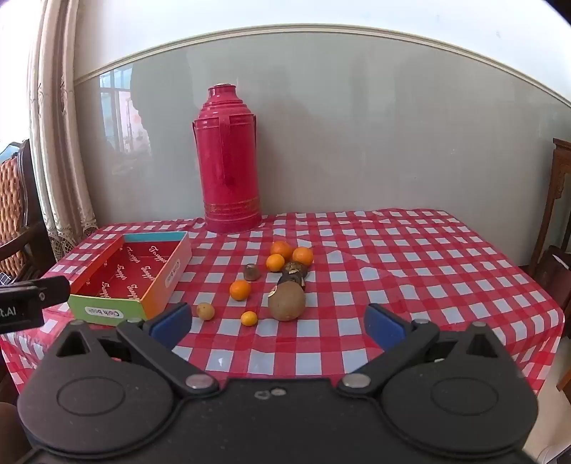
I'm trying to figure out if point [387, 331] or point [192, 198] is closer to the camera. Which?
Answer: Point [387, 331]
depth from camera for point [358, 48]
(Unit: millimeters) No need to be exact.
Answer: 568mm
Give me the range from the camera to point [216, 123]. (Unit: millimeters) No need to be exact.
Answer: 531mm
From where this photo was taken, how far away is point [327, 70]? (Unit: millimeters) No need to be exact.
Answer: 602mm
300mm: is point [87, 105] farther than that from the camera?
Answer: Yes
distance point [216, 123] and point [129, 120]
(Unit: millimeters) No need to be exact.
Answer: 375mm
